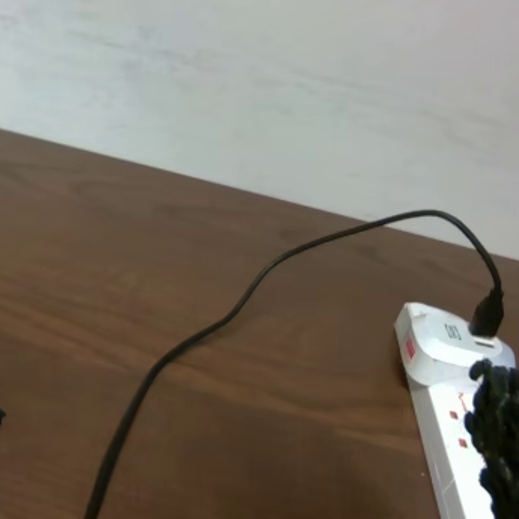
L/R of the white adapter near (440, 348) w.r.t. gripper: Right.
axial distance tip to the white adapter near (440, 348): 19.8cm.
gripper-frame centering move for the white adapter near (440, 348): 14.9cm to the right, 12.7cm down.
